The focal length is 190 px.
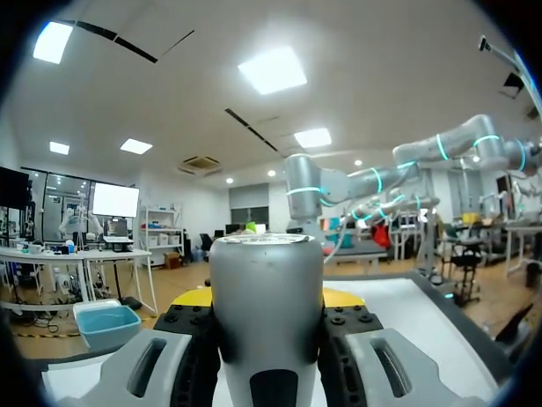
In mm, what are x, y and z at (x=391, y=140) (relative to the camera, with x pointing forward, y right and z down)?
(3105, 2464, -1317)

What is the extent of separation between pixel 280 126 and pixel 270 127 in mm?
162

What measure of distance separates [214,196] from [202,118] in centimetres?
361.2

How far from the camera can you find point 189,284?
109.80 inches

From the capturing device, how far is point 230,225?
19.169ft

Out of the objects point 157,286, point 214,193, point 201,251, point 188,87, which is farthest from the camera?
point 214,193

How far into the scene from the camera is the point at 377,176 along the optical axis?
608mm

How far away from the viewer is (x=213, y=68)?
61.76 inches

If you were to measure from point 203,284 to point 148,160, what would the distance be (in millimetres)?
3085

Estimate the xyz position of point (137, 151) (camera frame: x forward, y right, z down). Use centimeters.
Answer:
(305.5, -277.7, -111.7)

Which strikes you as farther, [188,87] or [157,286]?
[157,286]

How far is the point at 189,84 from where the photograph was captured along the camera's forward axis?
1740mm

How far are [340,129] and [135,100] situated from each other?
3.299 meters

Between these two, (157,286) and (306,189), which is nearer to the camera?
(306,189)

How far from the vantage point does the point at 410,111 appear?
206.2cm

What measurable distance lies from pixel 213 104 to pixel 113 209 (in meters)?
1.855

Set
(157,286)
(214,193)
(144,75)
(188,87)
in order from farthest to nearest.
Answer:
(214,193), (157,286), (188,87), (144,75)

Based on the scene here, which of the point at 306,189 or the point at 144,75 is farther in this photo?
the point at 144,75

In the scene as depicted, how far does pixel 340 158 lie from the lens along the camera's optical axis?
4047 millimetres

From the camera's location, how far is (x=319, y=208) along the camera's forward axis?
0.517 metres

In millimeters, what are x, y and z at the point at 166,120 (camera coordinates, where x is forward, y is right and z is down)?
(2364, -1617, -1306)

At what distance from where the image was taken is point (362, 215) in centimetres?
155.8

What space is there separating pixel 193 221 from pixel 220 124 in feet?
11.089
